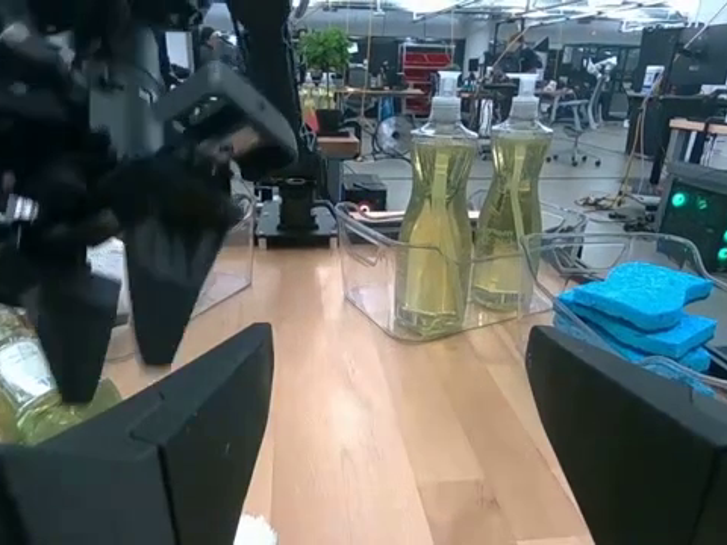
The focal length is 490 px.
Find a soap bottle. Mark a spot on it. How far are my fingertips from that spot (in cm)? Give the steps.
Where the fingertips would meet: at (401, 357), depth ~ 10.9 cm
Soap bottle: at (432, 288), depth ~ 49.4 cm
Ahead = object depth - fingertip depth = 49.4 - 10.9 = 38.5 cm
Right of the fingertips ~ 6.8 cm
Down from the fingertips ~ -0.4 cm
Straight-line distance = sqrt(ahead**2 + right**2 + down**2) = sqrt(38.5**2 + 6.8**2 + (-0.4)**2) = 39.1 cm
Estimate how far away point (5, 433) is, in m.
0.28
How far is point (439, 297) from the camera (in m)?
0.50
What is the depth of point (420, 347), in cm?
50.0
